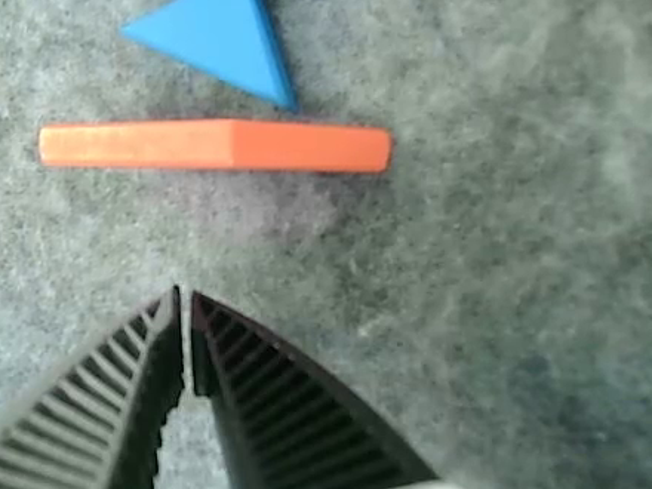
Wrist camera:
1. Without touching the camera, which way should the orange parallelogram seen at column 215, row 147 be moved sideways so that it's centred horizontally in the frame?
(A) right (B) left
(A) right
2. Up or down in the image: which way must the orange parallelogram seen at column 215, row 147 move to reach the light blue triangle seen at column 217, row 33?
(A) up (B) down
(A) up
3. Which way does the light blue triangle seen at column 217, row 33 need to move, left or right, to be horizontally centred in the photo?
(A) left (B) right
(B) right
